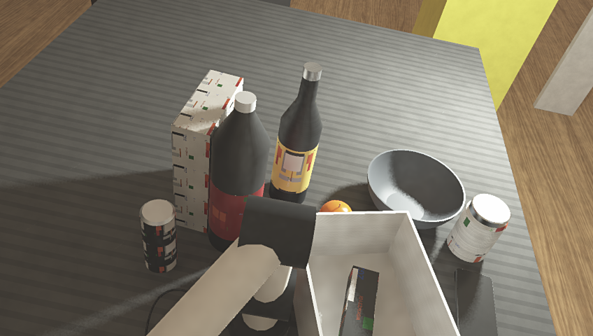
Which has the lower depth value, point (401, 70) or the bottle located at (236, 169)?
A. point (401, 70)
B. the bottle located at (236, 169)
B

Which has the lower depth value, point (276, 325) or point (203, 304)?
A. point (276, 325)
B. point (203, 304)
B

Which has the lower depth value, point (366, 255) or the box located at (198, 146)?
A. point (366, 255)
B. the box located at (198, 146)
B

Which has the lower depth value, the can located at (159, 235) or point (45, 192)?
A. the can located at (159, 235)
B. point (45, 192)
A

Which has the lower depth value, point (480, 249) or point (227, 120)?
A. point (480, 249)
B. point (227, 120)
B

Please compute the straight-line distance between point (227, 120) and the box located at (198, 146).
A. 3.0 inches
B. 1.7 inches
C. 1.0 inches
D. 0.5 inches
A

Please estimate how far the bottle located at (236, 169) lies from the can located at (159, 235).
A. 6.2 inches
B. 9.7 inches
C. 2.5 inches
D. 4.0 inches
A

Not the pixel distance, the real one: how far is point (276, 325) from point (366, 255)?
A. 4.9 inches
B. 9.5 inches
B

